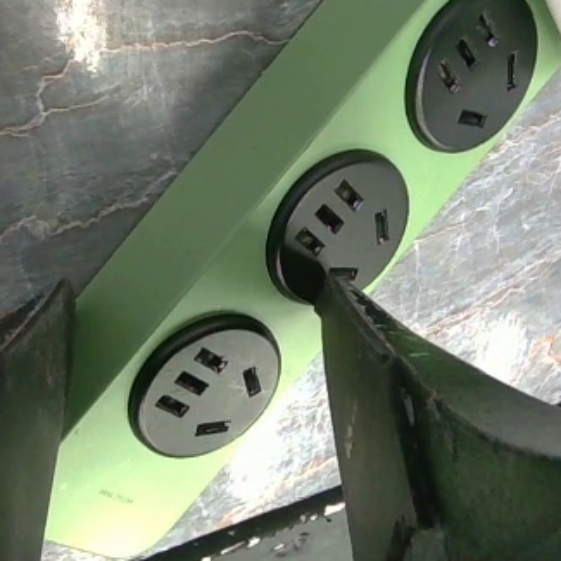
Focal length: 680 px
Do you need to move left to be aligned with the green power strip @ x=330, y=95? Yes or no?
No.

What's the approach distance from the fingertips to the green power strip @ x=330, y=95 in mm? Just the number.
25

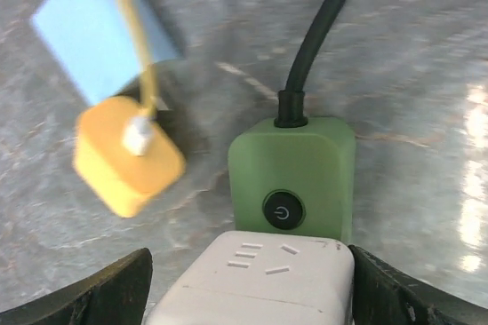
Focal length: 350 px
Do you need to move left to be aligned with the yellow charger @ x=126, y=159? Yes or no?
Yes.

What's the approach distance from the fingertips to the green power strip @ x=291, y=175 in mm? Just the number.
12

